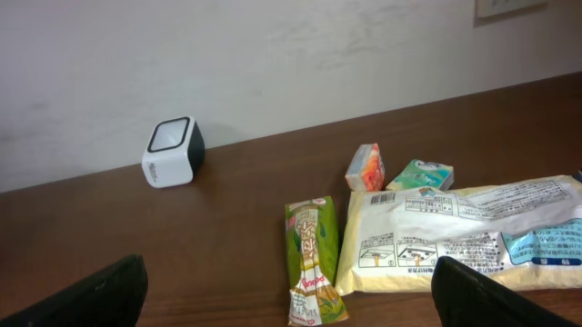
Input: i need the depth for the green packet located at (313, 259)
[centimeters]
Output: 25.2 cm
Input: In this picture, how far from the camera is the large pale yellow packet located at (464, 237) (centimeters)?
Output: 24.5 cm
Input: Going by depth from the camera, is the spot at pixel (433, 232) the nearer one relative to the spot at pixel (306, 57)? True or false?
Output: true
Input: If you stretched a string from the green packet located at (313, 259) straight to the large pale yellow packet located at (464, 237), how long would it be (centimeters)?
Output: 12.8 cm
Input: How far is the spot at pixel (293, 206) located from the spot at pixel (306, 57) (centimeters)?
Output: 34.5 cm
Input: How much larger is the depth of the spot at pixel (195, 94) than that of the spot at pixel (126, 253) (centimeters)?
Output: 20.1 cm
Input: please estimate depth for the spot at pixel (293, 206)
[centimeters]
Output: 32.7 cm
